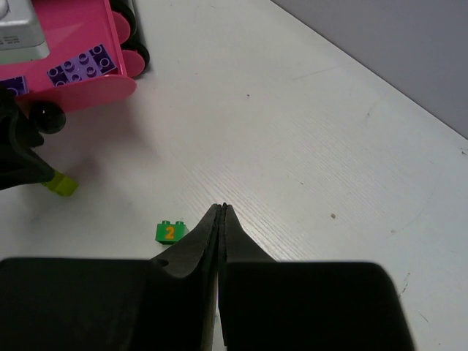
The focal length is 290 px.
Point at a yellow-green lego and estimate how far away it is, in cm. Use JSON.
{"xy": [62, 186], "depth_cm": 35.0}
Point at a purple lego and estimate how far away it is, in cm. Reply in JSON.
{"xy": [91, 63], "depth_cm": 28.1}
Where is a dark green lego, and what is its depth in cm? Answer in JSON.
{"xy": [170, 233], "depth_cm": 31.9}
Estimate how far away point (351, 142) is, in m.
0.390
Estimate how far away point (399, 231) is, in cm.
34.6
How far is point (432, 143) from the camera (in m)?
0.389
